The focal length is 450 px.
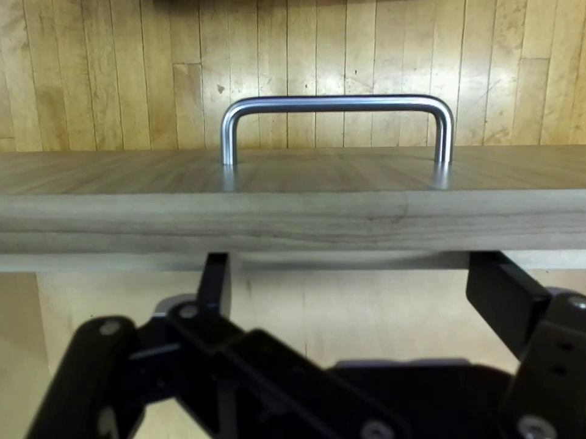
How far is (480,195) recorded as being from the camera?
0.143m

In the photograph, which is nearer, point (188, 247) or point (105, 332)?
point (105, 332)

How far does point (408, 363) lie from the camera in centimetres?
10.1

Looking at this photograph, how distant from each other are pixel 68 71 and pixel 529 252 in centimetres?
96.1

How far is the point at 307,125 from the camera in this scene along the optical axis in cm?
94.5

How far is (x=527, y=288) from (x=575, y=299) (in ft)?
0.039

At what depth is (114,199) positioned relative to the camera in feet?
0.456

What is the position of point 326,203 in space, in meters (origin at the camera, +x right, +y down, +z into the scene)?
(0.010, -0.005, 0.142)

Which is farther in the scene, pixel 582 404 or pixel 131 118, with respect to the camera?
pixel 131 118

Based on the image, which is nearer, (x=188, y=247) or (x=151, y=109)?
(x=188, y=247)

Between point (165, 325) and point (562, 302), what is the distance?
4.11 inches

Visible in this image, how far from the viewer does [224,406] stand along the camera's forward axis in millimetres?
99

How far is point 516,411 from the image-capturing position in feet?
0.251

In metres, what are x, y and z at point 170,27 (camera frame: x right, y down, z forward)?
(-0.245, -0.384, 0.882)

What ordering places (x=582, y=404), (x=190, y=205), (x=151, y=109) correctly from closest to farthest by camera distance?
(x=582, y=404) < (x=190, y=205) < (x=151, y=109)

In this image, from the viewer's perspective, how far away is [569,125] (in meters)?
0.966

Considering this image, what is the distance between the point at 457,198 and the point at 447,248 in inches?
0.64

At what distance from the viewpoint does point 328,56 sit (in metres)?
0.914

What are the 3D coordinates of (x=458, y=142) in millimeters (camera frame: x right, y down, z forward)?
(345, -162, 965)

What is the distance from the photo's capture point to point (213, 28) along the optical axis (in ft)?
2.916

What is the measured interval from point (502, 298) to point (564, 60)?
38.77 inches

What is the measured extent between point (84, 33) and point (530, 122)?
0.927 m

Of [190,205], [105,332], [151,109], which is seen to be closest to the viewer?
[105,332]
